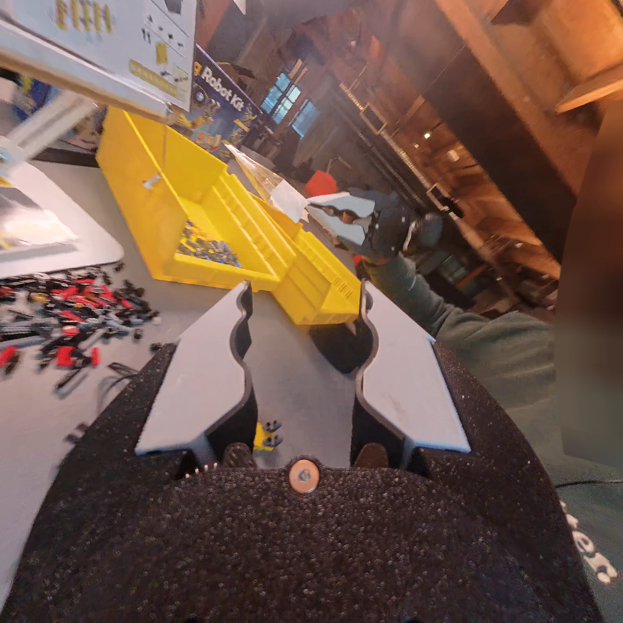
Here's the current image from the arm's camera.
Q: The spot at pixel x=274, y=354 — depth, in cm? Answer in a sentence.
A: The depth of the spot at pixel x=274, y=354 is 39.5 cm.
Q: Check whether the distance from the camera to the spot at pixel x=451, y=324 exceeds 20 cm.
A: yes
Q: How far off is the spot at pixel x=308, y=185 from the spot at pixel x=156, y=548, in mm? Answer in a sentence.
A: As the crow flies, the spot at pixel x=156, y=548 to the spot at pixel x=308, y=185 is 3414 mm.
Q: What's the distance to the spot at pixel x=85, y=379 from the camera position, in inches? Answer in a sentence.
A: The distance between the lens and the spot at pixel x=85, y=379 is 7.8 in.
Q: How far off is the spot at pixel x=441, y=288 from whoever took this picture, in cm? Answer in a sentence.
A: The distance between the lens and the spot at pixel x=441, y=288 is 143.5 cm.
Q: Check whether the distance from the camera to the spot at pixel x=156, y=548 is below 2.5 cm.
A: no
